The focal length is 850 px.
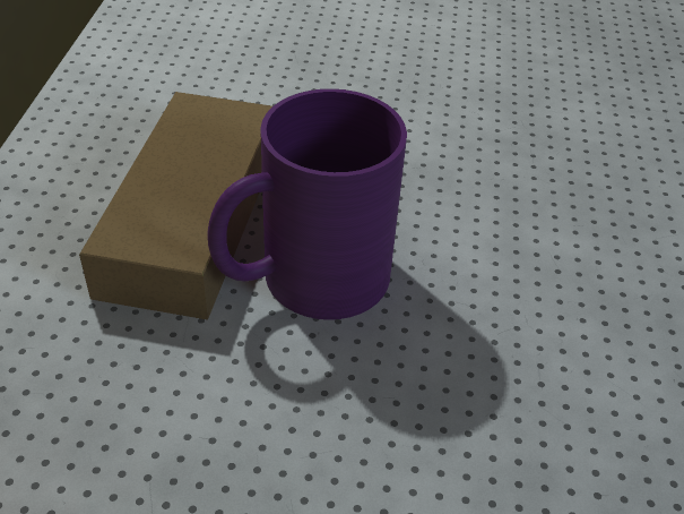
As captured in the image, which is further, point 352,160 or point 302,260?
point 352,160

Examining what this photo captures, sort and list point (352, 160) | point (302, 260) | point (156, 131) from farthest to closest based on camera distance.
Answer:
1. point (156, 131)
2. point (352, 160)
3. point (302, 260)

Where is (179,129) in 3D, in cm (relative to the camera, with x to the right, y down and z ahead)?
(-10.6, -8.3, 55.3)

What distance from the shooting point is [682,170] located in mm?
607

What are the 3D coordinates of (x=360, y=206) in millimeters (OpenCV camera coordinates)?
(9, -26, 434)

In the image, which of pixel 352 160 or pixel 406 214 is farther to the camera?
pixel 406 214

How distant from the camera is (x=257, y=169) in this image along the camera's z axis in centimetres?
55.1

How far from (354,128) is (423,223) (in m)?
0.099

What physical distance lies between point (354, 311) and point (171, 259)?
0.357 ft

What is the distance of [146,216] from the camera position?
492mm

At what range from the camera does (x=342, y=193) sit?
0.425 metres

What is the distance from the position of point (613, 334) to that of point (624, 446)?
0.077m

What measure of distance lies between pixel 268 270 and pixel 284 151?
2.68 inches

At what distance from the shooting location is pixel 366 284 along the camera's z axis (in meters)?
0.481

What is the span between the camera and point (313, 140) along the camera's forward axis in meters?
0.491

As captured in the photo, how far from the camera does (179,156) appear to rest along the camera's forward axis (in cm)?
53.3

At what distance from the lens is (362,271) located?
1.542 feet

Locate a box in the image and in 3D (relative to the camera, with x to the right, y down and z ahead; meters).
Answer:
[175, 208], at (-0.098, -0.028, 0.498)

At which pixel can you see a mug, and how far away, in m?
[321,211], 0.433 m
